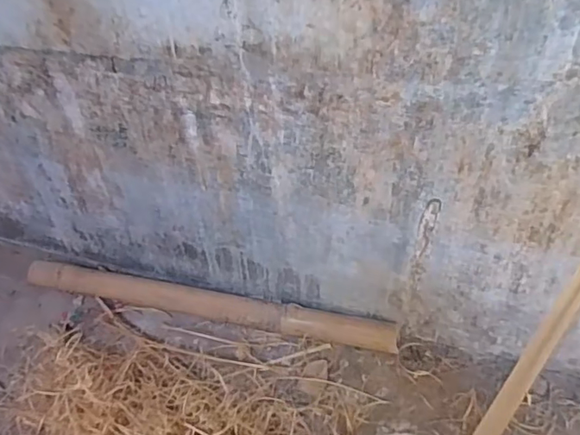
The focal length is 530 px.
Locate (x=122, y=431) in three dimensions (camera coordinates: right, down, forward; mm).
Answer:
(-286, 366, 911)

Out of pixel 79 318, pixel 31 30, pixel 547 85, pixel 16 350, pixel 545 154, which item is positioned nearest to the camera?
pixel 547 85

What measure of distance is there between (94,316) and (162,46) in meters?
0.702

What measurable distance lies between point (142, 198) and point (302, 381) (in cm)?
51.2

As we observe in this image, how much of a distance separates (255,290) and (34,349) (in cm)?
47.7

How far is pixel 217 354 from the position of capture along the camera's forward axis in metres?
1.168

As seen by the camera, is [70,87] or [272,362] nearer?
[70,87]

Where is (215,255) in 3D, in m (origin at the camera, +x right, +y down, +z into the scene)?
(-0.169, 0.087, 1.205)

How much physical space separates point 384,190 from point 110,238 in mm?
723

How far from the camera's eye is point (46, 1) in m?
0.854

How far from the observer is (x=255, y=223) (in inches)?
42.29

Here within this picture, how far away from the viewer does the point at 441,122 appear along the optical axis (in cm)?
77.7

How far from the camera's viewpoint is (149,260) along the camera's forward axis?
1.302 m

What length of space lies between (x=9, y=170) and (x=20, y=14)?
0.402m

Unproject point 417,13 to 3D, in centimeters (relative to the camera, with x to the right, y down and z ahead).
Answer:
(16.2, -25.9, 67.5)

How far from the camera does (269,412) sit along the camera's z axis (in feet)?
3.267

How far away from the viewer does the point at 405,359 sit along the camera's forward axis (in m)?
1.141

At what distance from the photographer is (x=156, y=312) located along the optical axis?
50.29 inches

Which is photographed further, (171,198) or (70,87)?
(171,198)

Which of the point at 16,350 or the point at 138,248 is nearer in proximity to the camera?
the point at 16,350

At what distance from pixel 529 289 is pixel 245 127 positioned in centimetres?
58.4

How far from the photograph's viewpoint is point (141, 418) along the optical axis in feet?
3.083

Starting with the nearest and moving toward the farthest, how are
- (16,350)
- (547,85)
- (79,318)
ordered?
1. (547,85)
2. (16,350)
3. (79,318)
